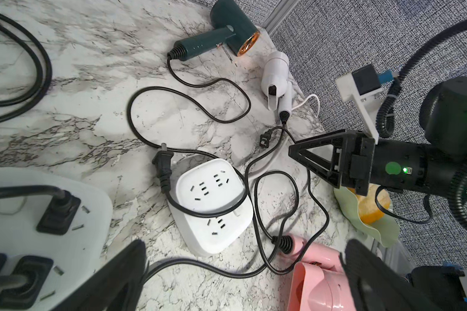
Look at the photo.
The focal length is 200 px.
**Question:** Which way, left or right, should the white socket block at (208, 190) be dragged across the image to reach the pink blow dryer?
**Answer:** Right

**Question:** Relative to the black plug at (161, 161), where is the white socket block at (208, 190) along the camera's left/right, up/down and forward/back axes? [inches]
**Answer:** Right by 2.0 in / down by 1.4 in / forward by 0.6 in

**Question:** When the white socket block at (208, 190) is moved to the pink blow dryer, is the motion up or down in the image?
**Answer:** Down

